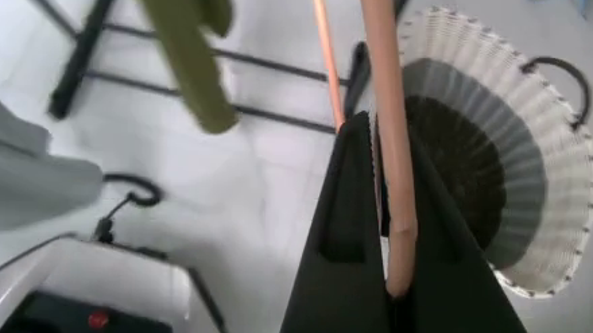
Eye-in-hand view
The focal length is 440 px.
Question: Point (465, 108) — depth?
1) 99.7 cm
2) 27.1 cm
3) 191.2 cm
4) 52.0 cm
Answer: 1

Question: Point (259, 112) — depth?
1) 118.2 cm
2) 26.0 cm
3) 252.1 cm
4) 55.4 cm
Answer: 1

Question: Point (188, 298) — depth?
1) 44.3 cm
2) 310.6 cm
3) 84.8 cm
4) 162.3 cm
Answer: 3

